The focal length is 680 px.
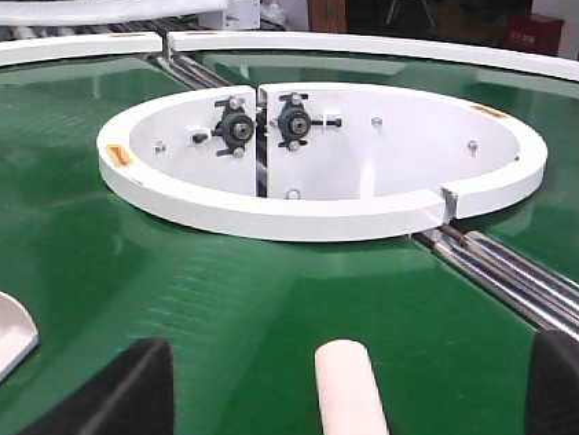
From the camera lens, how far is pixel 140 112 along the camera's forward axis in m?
1.051

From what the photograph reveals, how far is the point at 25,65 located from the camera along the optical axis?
1.473 meters

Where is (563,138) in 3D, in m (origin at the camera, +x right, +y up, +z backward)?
(0.467, 0.135, -1.139)

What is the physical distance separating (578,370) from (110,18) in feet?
6.982

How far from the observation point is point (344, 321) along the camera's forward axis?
0.613 meters

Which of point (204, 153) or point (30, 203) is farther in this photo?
point (204, 153)

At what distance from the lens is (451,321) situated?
61.5 centimetres

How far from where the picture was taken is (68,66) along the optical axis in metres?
1.490

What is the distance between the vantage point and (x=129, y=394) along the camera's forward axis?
3.97 inches

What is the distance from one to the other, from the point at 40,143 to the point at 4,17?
121.7 cm

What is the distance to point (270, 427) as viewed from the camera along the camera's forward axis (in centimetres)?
49.0

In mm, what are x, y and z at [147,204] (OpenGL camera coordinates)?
(-160, 15, -798)

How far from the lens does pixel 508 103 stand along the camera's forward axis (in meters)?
1.342

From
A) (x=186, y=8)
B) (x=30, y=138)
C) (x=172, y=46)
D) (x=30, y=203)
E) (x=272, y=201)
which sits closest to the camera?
(x=272, y=201)

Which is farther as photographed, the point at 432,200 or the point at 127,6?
the point at 127,6

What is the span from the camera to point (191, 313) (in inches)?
24.49

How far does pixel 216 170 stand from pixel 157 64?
0.479 m

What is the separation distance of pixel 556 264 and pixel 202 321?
0.382 metres

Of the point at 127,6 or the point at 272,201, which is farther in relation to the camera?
the point at 127,6

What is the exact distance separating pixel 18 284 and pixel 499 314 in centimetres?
44.9

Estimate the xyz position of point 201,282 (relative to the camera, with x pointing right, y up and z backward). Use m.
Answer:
(-0.084, -0.063, -0.669)

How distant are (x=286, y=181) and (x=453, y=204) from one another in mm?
552

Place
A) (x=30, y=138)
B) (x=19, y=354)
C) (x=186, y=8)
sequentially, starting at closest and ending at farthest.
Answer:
1. (x=19, y=354)
2. (x=30, y=138)
3. (x=186, y=8)
